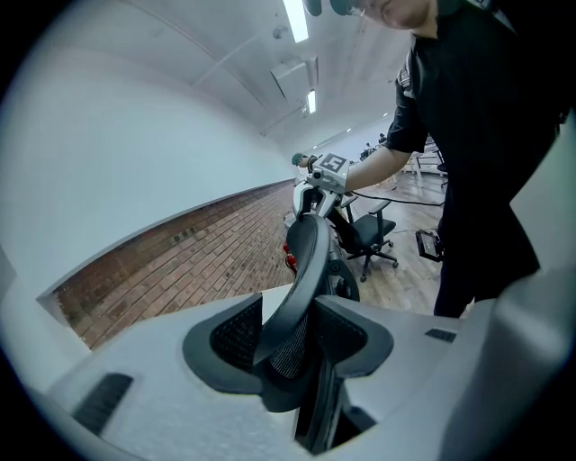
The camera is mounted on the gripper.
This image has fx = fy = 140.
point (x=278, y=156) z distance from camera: 361 cm
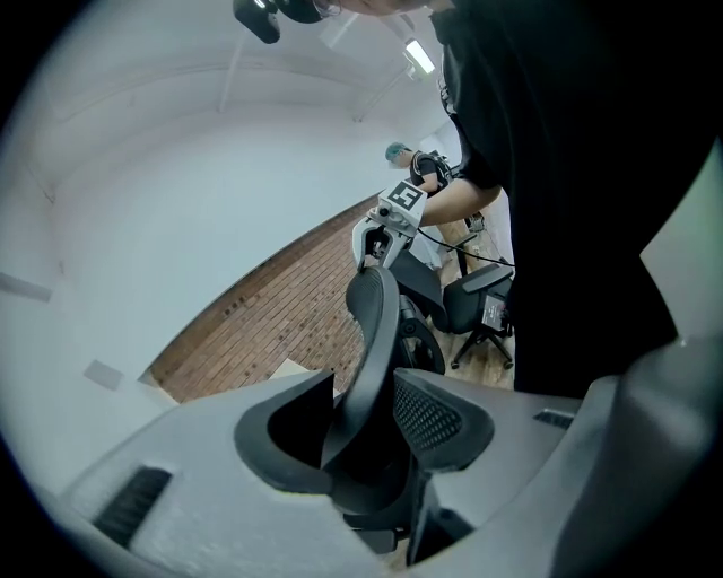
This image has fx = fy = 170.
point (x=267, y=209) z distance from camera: 123 cm
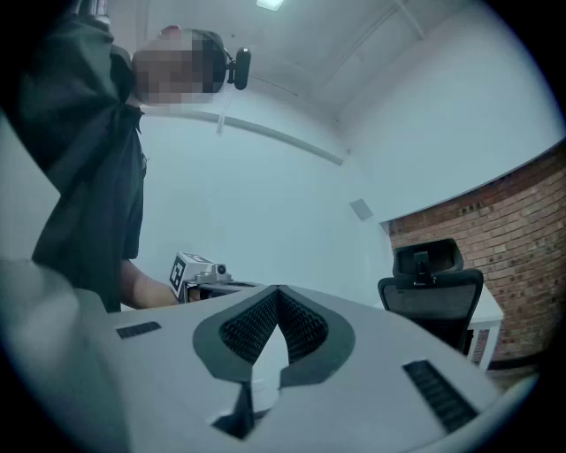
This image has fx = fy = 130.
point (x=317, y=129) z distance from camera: 131 cm
